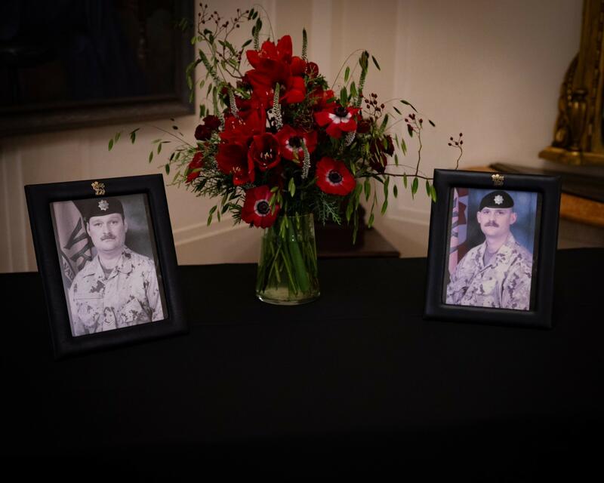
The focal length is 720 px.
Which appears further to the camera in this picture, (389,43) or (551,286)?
(389,43)

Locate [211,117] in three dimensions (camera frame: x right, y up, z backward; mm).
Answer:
(-191, 261, -1512)

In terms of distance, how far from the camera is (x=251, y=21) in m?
3.86

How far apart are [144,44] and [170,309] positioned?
2.42 m

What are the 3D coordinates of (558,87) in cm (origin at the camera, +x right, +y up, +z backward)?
(146, 88, -410)

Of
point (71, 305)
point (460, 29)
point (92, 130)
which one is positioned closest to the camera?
point (71, 305)

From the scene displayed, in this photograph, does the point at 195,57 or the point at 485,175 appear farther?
the point at 195,57

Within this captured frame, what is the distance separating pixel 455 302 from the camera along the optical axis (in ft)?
5.08

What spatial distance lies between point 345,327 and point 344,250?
7.62 feet

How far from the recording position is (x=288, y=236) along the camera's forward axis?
1.57 m

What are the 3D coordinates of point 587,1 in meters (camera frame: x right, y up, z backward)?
(1.49, 1.26, -3.76)

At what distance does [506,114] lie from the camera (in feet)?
14.0

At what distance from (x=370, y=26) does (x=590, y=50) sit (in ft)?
4.08

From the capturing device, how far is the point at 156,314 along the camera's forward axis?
4.72ft

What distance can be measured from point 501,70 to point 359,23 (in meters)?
0.89

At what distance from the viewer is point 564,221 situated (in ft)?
12.3

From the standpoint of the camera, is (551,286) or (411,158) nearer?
(551,286)

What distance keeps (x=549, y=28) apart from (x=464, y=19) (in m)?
0.48

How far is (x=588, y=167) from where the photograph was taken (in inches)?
157

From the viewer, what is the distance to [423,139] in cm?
441

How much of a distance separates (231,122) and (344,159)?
25 cm

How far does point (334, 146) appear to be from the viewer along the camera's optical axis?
1.49 metres

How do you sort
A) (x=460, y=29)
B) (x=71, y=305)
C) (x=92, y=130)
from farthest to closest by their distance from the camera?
1. (x=460, y=29)
2. (x=92, y=130)
3. (x=71, y=305)
